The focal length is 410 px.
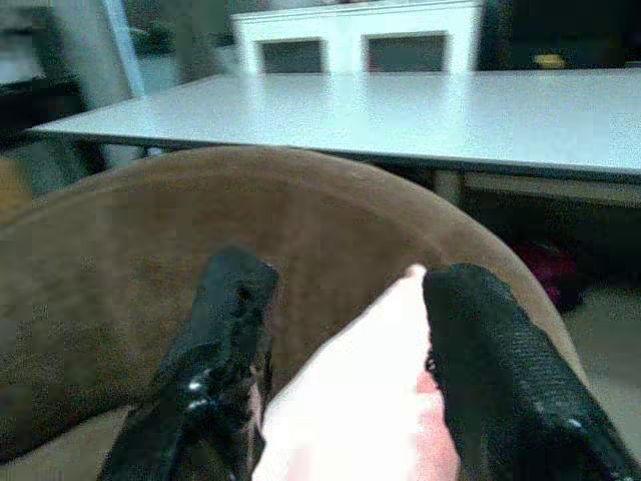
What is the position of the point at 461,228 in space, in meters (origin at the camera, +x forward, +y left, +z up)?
(0.430, -0.147, 0.009)

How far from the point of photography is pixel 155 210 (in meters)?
0.58

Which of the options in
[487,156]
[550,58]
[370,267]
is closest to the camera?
[370,267]

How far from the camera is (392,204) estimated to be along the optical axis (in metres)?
0.47

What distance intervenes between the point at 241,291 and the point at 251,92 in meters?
1.02

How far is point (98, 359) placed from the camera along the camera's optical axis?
611mm

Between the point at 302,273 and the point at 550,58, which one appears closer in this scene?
the point at 302,273

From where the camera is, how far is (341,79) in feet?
3.50

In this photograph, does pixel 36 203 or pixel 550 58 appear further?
pixel 550 58

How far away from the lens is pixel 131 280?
58.6cm

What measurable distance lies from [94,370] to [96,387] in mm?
32

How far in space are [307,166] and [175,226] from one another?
203 mm

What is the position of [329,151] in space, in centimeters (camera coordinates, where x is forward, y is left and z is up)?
(60.2, -1.2, 12.6)

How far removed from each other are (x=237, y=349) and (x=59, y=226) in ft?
2.08

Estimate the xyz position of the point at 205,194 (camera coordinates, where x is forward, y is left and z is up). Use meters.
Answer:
(0.562, 0.158, 0.059)

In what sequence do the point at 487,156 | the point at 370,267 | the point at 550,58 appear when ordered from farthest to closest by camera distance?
the point at 550,58 → the point at 487,156 → the point at 370,267

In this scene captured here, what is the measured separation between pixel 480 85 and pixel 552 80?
0.475 feet

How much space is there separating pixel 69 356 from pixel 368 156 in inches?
20.43

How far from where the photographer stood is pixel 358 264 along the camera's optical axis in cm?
45.2

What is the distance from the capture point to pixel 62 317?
0.58 meters

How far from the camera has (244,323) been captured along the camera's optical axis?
6.9cm

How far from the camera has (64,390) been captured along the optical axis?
1.992 ft
